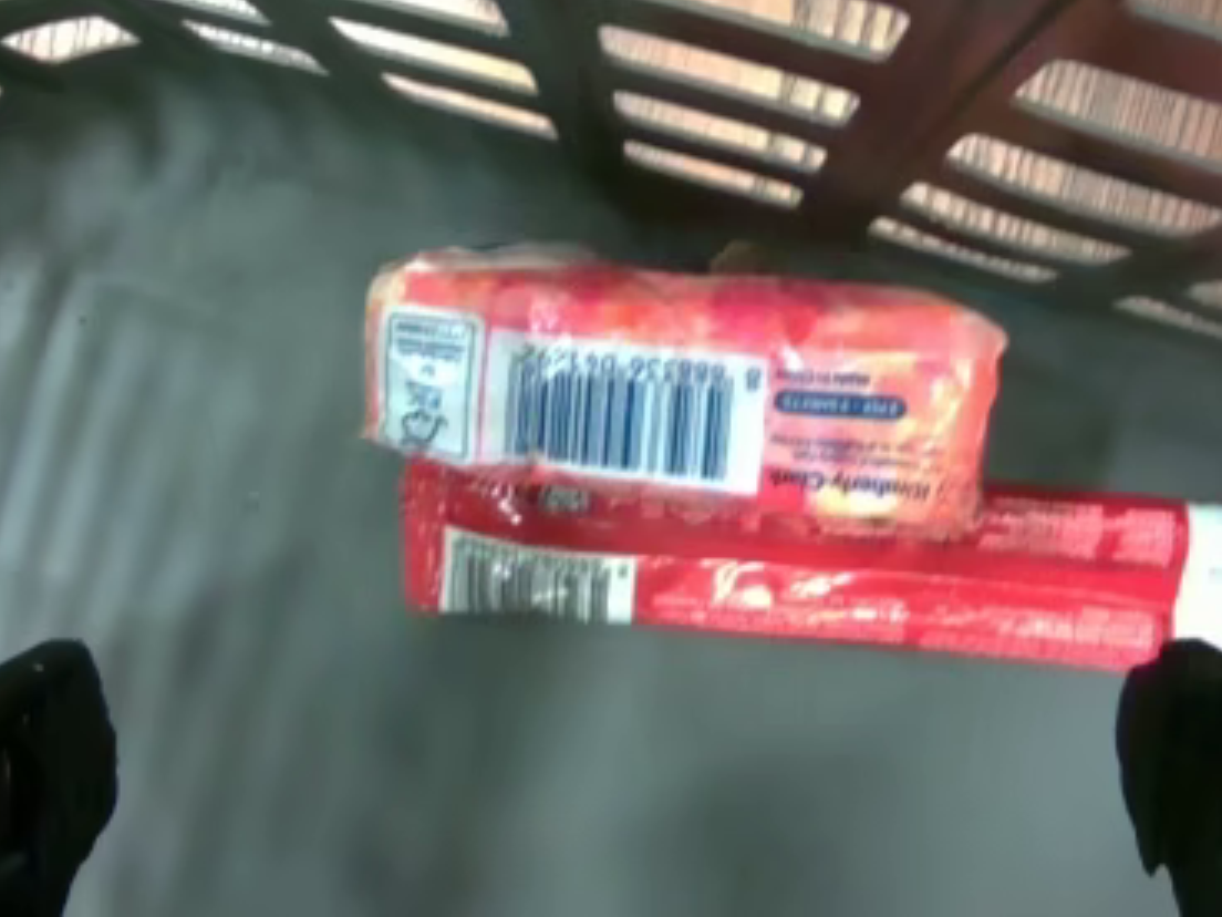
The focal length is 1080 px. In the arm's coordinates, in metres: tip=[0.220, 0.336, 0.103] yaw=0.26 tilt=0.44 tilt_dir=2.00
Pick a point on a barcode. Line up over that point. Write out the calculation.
Barcode: pixel (503, 579)
Spot straight below the gripper: (663, 525)
Gap right in the picture ~ -0.026 m
Gap up in the picture ~ -0.011 m
Picture right, in the arm's axes = (cos(yaw), sin(yaw)) = (cos(0.26), sin(0.26)) = (0.966, 0.257)
Picture up, in the arm's axes = (-sin(yaw), cos(yaw)) = (-0.257, 0.966)
Move = gap right * picture right + gap up * picture up = -0.026 * (0.966, 0.257) + (-0.011) * (-0.257, 0.966) = (-0.022, -0.017) m
New position = tip + move = (0.220, 0.336) + (-0.022, -0.017) = (0.198, 0.319) m
Length of the move = sqrt((-0.022)**2 + (-0.017)**2) = 0.028 m
Lined up before the move (within 0.02 m)? 0.028 >= 0.02, so no
